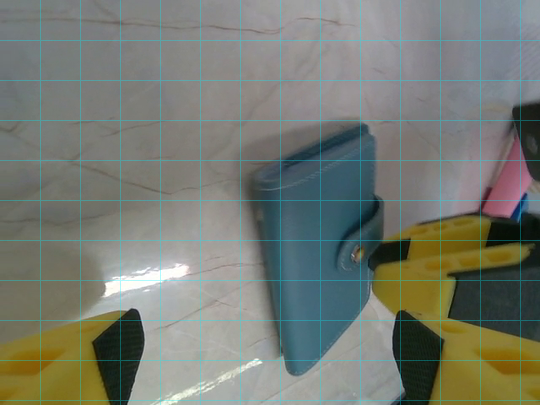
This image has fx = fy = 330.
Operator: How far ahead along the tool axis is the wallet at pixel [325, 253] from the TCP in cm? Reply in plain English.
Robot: The approach depth from the fingertips to the wallet at pixel [325, 253] is about 5.6 centimetres.
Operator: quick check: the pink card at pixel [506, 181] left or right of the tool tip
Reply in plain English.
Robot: In this image, the pink card at pixel [506, 181] sits on the gripper's right.
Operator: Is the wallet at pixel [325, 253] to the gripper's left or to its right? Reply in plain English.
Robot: Aligning the TCP with the wallet at pixel [325, 253] requires a shift to the right.
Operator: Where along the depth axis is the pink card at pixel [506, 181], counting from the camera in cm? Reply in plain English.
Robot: From the lens, the pink card at pixel [506, 181] is about 34.4 centimetres away.
